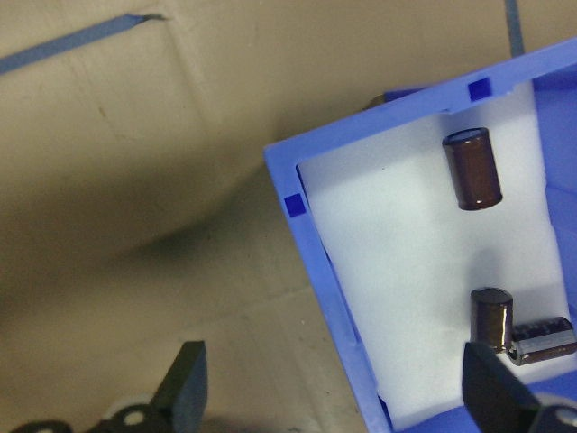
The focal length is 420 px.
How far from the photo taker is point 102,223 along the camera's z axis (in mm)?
322

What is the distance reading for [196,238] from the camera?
0.33m

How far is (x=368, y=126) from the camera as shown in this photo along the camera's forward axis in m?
0.18

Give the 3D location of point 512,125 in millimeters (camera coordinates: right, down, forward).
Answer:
(159, -66, 302)

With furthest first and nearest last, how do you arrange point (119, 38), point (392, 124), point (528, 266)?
point (528, 266)
point (119, 38)
point (392, 124)

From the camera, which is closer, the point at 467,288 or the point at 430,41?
the point at 430,41

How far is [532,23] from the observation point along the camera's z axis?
0.984 feet

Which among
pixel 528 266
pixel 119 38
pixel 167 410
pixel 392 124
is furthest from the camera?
pixel 528 266

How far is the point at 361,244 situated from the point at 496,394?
20.6 centimetres

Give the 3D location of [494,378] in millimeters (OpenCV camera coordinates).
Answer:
(56, 45, 116)

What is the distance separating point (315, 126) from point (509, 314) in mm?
210

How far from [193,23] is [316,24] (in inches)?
3.38

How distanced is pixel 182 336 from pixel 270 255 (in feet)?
0.33

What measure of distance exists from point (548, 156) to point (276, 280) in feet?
0.74

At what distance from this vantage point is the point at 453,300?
1.105ft

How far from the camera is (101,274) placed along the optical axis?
1.090 feet

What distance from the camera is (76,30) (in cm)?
28.6

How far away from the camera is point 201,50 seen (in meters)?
0.29

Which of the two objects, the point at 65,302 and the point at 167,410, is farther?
the point at 65,302

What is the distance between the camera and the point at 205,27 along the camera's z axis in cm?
29.0

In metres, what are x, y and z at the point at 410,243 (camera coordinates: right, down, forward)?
(0.091, 0.020, 0.321)

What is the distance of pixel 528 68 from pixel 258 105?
7.06 inches

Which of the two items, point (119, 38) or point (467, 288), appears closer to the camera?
point (119, 38)
